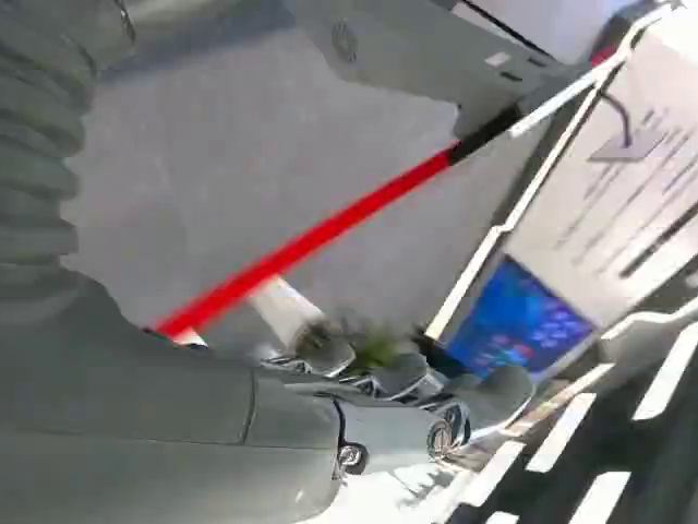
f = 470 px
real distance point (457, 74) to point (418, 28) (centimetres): 17.2
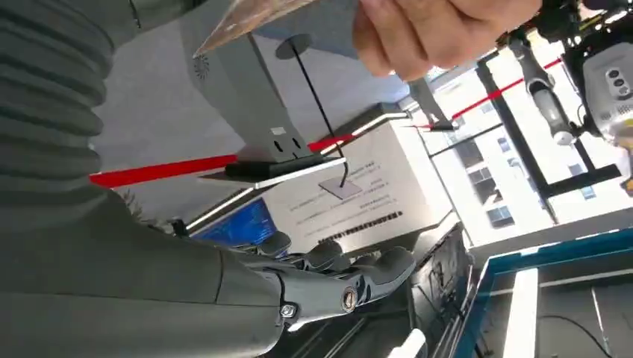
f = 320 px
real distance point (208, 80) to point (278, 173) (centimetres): 48.5
